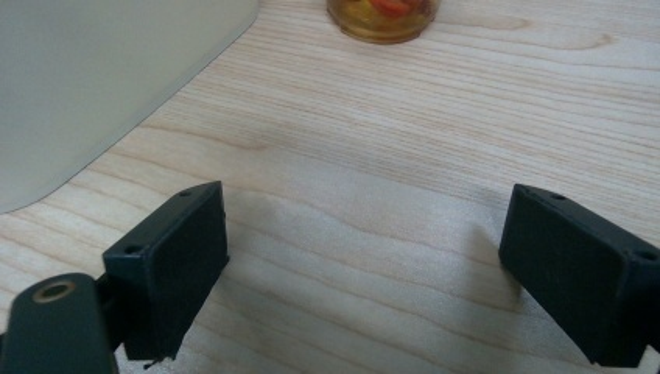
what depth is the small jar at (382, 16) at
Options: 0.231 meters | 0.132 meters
0.132 meters
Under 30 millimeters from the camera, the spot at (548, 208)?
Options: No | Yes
No
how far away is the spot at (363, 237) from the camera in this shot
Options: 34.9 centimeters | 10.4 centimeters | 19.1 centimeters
10.4 centimeters
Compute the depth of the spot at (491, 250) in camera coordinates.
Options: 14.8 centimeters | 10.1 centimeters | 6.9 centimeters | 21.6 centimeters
10.1 centimeters
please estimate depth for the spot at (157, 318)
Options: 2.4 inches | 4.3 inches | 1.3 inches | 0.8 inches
2.4 inches
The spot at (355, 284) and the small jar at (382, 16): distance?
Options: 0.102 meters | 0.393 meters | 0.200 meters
0.102 meters
